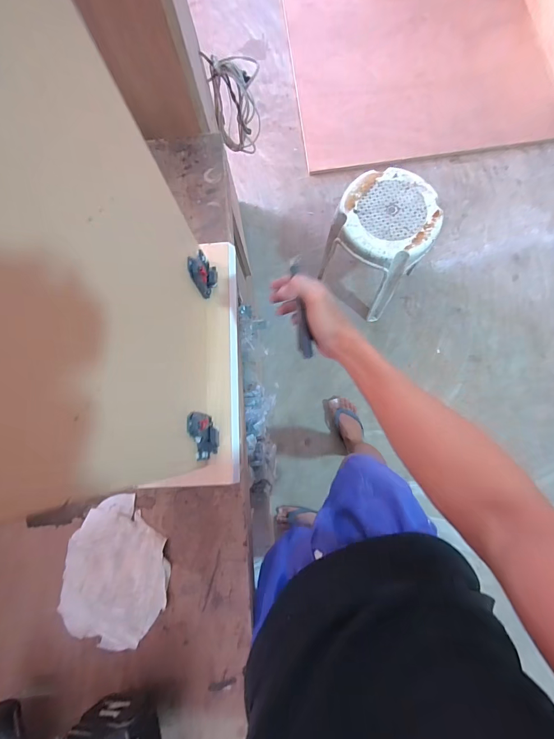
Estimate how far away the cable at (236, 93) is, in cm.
106.1
